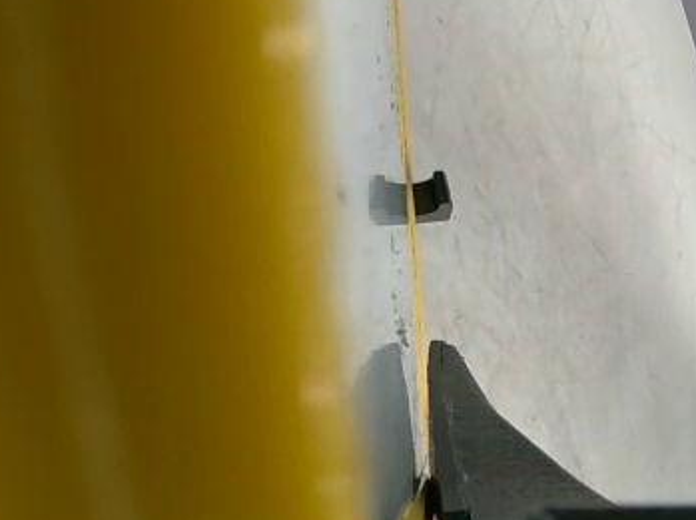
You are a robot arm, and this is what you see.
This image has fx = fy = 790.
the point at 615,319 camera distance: 0.47m
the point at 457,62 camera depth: 0.39m
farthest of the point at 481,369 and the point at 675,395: the point at 675,395
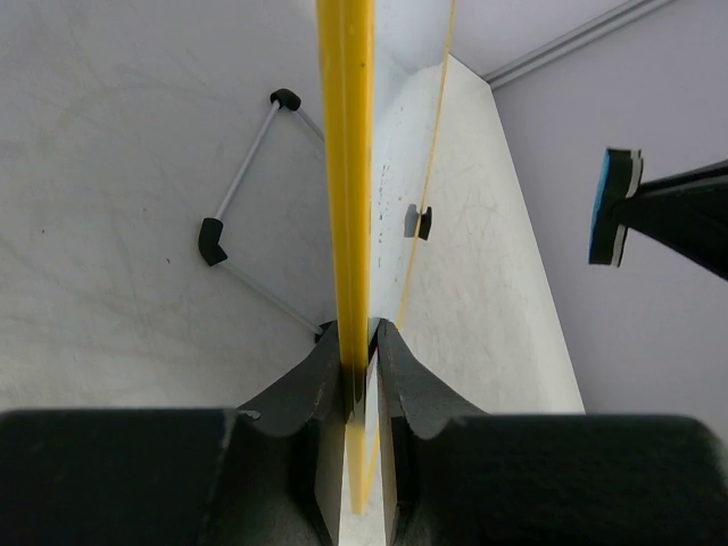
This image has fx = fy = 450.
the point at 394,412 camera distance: 0.08m
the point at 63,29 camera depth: 0.20m
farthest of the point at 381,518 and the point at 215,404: the point at 381,518
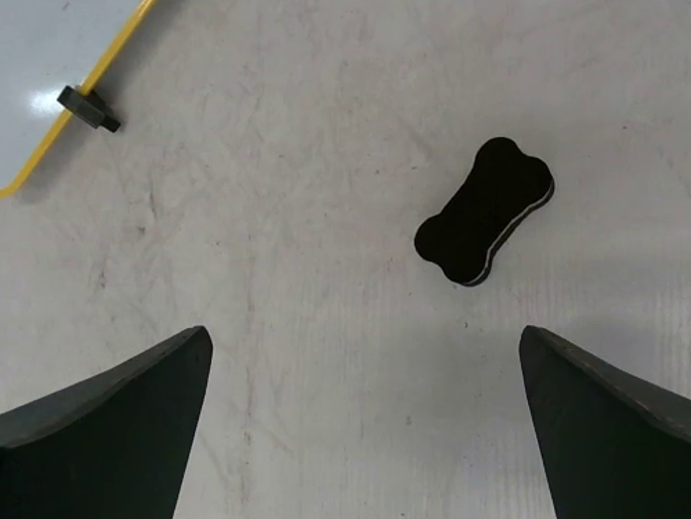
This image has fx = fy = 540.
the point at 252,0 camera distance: 0.36m
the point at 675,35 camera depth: 0.25m
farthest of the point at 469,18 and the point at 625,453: the point at 469,18
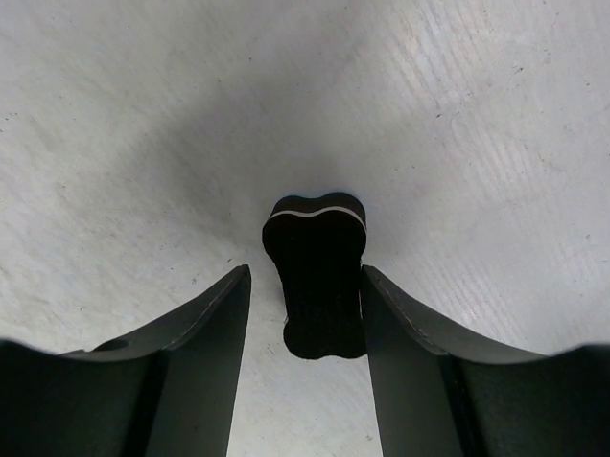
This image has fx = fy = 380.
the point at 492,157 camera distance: 0.14m
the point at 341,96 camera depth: 0.14m
